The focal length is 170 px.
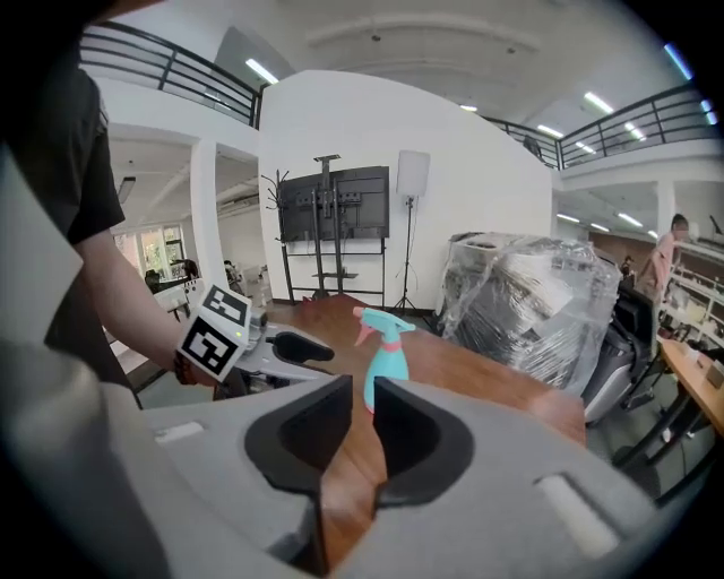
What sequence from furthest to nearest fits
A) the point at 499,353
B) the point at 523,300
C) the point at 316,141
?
the point at 316,141 > the point at 499,353 > the point at 523,300

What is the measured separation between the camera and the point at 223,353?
13.4 centimetres

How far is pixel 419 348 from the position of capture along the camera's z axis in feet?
1.460

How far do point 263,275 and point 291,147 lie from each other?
3.026 m

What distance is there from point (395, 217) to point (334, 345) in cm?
144.2

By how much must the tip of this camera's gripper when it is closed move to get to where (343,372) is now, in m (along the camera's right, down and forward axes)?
(-0.041, 0.138, 0.264)

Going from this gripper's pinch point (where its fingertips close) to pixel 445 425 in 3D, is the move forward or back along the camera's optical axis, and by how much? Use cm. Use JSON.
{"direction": "back", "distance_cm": 5.4}

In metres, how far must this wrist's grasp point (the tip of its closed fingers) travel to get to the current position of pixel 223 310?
0.151

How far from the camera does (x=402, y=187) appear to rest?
4.382 ft

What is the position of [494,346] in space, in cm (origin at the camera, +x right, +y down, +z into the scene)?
(42.8, 18.7, 46.8)

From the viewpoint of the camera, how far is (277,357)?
18.6cm

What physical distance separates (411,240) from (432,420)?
170.2 centimetres

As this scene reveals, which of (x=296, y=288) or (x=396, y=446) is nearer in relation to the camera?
(x=396, y=446)

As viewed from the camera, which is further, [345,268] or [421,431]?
[345,268]

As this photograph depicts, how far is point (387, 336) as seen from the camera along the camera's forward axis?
0.713 ft

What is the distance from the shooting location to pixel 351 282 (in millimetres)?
1851

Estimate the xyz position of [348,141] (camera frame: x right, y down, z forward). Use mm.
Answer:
(-154, -1502, 1421)

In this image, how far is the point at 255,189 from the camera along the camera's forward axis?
3.126 m

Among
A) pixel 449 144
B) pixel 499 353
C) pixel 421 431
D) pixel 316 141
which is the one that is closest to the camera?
pixel 421 431

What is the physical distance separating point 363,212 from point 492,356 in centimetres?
144.4

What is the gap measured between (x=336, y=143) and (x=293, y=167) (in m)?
0.559

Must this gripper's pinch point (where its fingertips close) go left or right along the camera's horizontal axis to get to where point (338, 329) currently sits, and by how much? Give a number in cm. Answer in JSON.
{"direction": "left", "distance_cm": 7.6}

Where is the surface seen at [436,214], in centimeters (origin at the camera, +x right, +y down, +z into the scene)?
(69.2, -72.7, 150.4)

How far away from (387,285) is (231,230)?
14.225 feet

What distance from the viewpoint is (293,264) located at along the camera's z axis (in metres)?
1.962

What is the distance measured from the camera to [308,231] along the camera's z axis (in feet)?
5.252

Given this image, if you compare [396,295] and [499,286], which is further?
[396,295]
